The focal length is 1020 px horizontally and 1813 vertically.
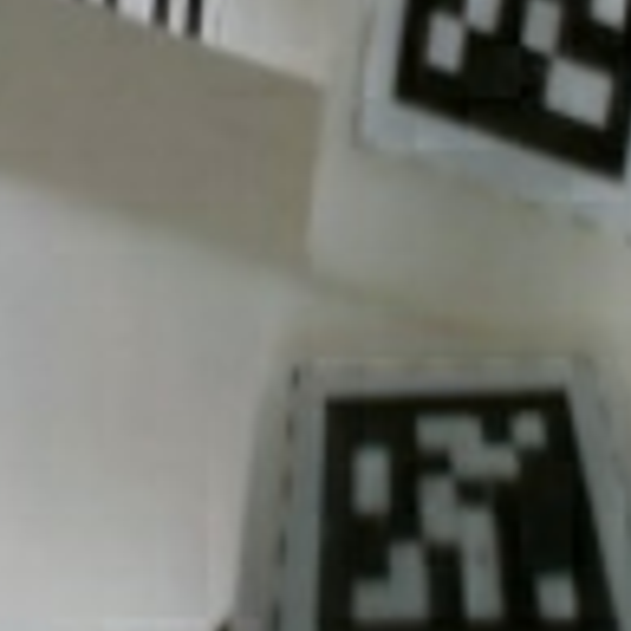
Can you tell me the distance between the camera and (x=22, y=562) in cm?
9.7

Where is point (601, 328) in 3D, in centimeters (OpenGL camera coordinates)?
(2.5, -0.1, -8.9)

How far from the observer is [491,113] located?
0.085 m

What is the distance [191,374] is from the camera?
0.298 feet

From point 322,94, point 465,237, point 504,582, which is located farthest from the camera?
point 322,94

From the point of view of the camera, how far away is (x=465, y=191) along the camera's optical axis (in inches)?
3.44

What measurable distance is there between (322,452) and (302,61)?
9.0 cm

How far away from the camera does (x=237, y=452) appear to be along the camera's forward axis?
92 mm

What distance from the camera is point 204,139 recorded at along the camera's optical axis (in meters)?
0.100

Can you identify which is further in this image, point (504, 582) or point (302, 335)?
point (302, 335)

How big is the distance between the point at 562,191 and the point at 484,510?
0.023m

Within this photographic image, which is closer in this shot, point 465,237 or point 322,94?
point 465,237

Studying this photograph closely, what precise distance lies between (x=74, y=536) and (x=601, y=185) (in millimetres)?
50

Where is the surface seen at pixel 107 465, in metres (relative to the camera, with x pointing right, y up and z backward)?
(-0.018, -0.007, -0.094)

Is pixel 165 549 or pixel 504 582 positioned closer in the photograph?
pixel 504 582

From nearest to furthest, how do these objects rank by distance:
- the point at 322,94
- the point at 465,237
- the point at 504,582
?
1. the point at 504,582
2. the point at 465,237
3. the point at 322,94

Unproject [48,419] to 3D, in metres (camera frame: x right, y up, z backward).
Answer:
(-0.023, -0.005, -0.093)

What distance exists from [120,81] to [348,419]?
0.128ft

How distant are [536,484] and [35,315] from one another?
4.4 centimetres

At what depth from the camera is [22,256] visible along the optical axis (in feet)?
0.294

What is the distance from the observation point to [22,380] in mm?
92

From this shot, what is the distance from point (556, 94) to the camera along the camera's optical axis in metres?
0.085

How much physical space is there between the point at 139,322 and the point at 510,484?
0.035m
